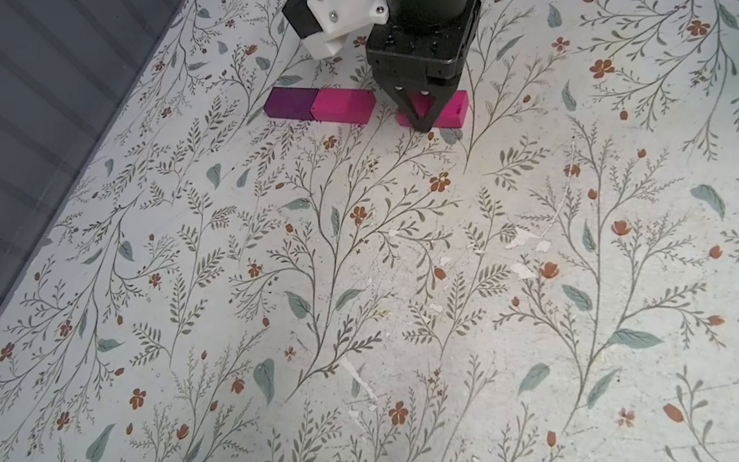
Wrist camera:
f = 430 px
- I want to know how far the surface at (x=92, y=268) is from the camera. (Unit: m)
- That's 0.466 meters.
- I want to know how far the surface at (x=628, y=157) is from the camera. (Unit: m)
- That's 0.321 meters.
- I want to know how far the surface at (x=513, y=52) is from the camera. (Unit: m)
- That's 0.405 meters.
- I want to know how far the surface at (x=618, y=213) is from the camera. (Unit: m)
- That's 0.305 meters.
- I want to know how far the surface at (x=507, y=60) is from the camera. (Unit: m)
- That's 0.402 meters.
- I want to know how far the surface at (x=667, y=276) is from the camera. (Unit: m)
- That's 0.275 meters.
